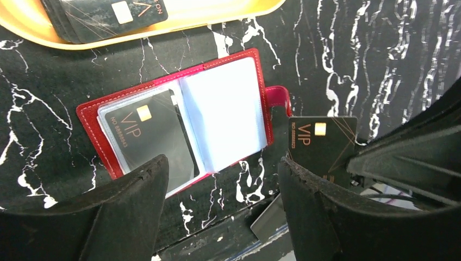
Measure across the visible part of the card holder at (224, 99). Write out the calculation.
True size ≈ 9.9 cm
Opposite edges: (173, 74), (206, 175)
Apparent size = sqrt((206 - 173)^2 + (175 - 74)^2) = 106 px
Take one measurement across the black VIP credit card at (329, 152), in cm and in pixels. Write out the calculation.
True size ≈ 5.3 cm
Opposite edges: (288, 152), (353, 152)
Apparent size = 353 - 288 = 65 px
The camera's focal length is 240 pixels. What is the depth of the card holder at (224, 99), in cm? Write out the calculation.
Depth = focal length * true size / apparent size = 240 * 9.9 / 106 = 22.4 cm
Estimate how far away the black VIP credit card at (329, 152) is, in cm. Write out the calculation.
Depth = focal length * true size / apparent size = 240 * 5.3 / 65 = 19.6 cm
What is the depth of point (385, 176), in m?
0.19
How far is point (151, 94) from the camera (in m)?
0.18
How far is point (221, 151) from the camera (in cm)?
22.5
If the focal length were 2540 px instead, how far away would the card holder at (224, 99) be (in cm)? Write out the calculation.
Depth = focal length * true size / apparent size = 2540 * 9.9 / 106 = 237.2 cm
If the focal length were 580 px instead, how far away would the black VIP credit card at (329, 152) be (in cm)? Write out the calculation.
Depth = focal length * true size / apparent size = 580 * 5.3 / 65 = 47.3 cm
